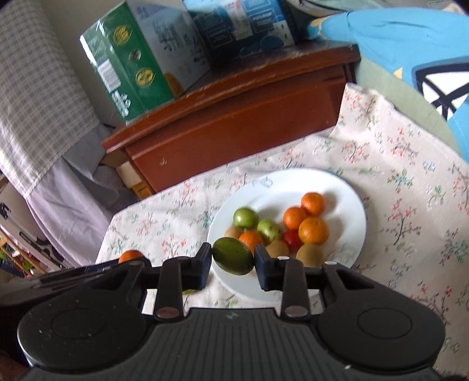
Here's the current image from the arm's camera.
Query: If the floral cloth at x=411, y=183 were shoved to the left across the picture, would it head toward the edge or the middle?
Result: The middle
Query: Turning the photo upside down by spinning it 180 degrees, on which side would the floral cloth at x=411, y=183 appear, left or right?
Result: Left
